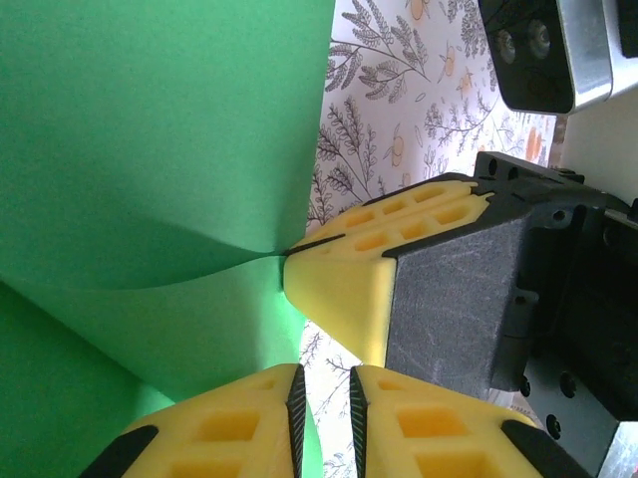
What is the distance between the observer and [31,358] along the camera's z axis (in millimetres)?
75

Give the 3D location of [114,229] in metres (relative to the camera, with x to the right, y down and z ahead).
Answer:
(-0.045, -0.002, 0.084)

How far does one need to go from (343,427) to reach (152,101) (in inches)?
6.58

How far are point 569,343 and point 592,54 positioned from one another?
0.076 meters

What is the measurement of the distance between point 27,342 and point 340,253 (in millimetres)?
74

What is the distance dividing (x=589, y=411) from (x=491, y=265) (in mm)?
44

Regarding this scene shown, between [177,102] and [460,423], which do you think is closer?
[460,423]

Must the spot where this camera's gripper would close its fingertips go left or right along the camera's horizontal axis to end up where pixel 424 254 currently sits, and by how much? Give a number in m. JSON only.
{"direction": "right", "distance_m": 0.023}

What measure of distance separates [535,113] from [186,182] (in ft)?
0.349

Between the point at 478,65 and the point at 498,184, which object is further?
the point at 478,65

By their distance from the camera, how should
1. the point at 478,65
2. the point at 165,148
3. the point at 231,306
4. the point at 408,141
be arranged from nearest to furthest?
the point at 165,148 < the point at 231,306 < the point at 408,141 < the point at 478,65

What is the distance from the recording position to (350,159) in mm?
150

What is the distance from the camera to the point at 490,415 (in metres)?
0.065

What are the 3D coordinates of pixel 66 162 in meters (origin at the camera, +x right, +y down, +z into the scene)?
(-0.049, -0.015, 0.074)

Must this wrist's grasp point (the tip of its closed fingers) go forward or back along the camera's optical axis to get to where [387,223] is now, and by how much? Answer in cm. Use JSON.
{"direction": "forward", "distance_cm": 2.5}

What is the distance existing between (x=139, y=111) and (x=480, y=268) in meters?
0.089

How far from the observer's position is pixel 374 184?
16.8cm

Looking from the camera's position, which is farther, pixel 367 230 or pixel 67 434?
pixel 367 230

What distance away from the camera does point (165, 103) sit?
8.7 centimetres

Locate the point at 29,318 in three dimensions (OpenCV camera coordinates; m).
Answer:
(-0.057, 0.015, 0.074)

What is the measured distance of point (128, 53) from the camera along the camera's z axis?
7.9 cm

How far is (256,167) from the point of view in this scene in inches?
4.44

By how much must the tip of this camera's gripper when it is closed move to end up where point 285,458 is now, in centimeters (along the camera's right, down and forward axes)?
(-0.8, 0.1, -3.2)

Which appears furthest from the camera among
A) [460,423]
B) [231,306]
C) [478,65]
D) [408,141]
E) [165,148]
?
[478,65]

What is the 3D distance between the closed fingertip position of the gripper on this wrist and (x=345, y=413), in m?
0.106

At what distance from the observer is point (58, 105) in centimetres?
7.1

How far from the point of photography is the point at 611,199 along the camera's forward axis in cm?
11.3
